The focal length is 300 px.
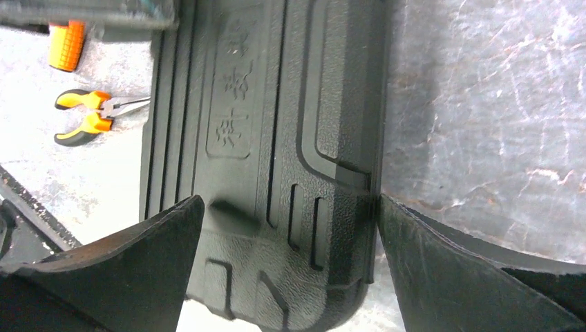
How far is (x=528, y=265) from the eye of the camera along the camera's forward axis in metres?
0.061

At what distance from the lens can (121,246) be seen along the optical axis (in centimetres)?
8.3

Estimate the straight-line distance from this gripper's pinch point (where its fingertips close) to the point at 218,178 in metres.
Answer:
0.040

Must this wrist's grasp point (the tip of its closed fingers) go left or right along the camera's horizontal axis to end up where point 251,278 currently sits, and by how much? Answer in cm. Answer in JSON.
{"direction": "left", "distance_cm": 1.8}

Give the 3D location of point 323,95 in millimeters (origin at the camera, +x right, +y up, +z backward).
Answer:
(14, 32, -132)

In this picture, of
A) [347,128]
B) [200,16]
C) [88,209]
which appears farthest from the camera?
[88,209]

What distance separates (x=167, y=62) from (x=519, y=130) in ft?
0.658

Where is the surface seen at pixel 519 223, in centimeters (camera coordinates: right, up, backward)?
(11.7, -2.9, -15.2)

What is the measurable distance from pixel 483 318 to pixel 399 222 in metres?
0.053

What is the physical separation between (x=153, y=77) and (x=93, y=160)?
0.627ft

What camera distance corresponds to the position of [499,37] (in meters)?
0.160

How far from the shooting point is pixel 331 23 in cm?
13.3

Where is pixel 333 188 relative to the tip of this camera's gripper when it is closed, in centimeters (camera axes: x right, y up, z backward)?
(1.9, 0.8, 2.3)

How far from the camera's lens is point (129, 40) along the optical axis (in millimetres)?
232

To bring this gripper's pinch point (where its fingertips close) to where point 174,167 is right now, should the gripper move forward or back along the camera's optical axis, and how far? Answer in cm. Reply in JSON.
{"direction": "forward", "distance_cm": 2.2}

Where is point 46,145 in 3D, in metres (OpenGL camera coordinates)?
(-0.303, 0.027, -0.365)

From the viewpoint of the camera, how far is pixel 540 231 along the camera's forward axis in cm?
14.8

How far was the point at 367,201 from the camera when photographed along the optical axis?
0.447 feet

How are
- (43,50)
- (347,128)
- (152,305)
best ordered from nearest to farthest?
1. (152,305)
2. (347,128)
3. (43,50)

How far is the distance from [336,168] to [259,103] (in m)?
0.052

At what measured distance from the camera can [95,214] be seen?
12.32 inches

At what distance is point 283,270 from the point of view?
135mm

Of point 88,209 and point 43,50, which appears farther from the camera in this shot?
point 43,50

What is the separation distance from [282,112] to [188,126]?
6.1 cm

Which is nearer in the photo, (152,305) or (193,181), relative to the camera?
(152,305)

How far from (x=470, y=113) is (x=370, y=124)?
70 mm
